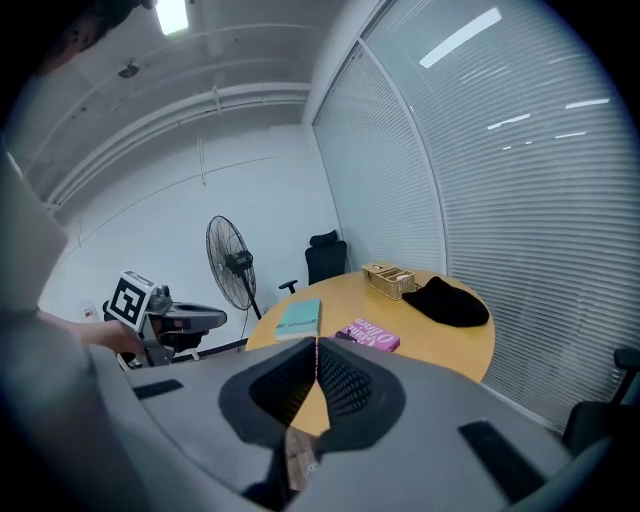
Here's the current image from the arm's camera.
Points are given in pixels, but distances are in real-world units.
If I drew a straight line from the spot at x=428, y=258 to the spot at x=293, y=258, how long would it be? about 1.33 m
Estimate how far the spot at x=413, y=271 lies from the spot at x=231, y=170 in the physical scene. about 1.98 m
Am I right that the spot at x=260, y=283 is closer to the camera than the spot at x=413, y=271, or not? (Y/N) N
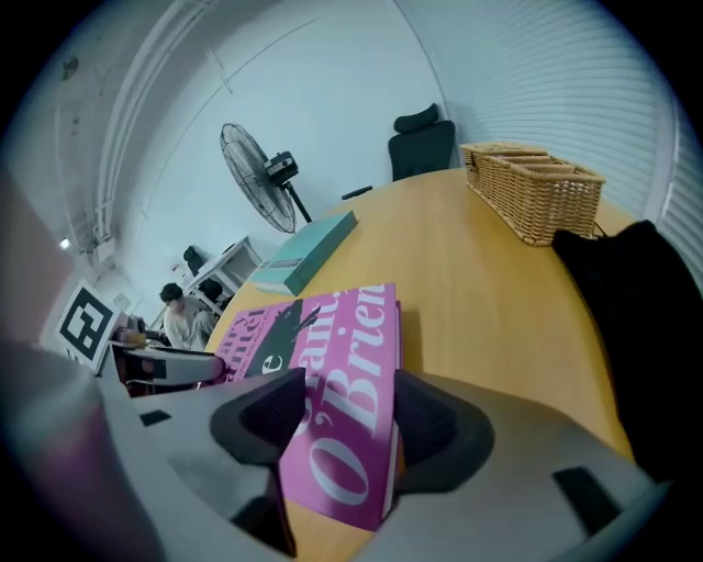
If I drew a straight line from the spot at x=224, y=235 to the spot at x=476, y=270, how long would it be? about 2.25 m
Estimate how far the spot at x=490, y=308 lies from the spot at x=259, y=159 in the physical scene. about 1.19 m
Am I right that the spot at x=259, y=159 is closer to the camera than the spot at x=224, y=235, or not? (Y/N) Y
